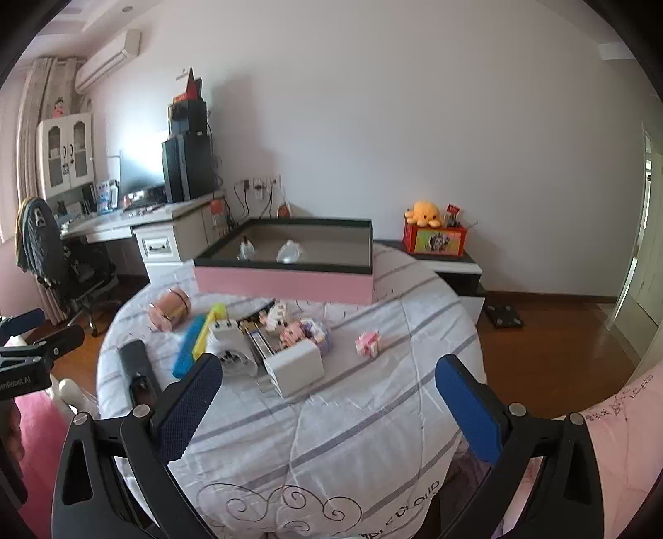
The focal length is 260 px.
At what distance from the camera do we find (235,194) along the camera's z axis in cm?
142.7

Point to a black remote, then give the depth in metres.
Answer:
(139, 367), 0.218 metres

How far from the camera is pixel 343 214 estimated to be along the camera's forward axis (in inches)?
56.57

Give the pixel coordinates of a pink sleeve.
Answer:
[613,452]

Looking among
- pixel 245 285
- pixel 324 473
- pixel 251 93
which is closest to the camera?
pixel 324 473

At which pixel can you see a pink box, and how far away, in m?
(286, 284), 0.355 m

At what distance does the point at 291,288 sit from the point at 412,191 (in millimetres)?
1230

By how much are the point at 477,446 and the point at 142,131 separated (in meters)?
2.167

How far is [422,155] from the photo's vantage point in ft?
4.005

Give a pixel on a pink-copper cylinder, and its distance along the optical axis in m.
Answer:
[170, 315], 0.291 m

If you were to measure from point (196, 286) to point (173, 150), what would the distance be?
1.075 metres

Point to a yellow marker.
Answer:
(202, 339)

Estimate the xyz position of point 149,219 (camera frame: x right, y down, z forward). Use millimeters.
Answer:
(-855, -310, 990)

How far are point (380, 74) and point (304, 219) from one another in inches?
45.97

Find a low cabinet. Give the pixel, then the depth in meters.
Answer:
[451,265], 1.165 meters

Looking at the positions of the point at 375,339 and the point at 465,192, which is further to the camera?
the point at 465,192

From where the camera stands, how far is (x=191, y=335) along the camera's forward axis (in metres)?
0.271

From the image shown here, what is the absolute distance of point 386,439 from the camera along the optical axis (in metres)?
0.175

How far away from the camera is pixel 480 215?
132.8 cm

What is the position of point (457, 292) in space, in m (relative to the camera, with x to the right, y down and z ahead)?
(0.659, 0.041, 1.168)

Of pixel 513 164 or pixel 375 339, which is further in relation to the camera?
pixel 513 164

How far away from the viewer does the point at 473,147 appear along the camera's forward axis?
1147 millimetres

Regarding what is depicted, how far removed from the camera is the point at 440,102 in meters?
1.054
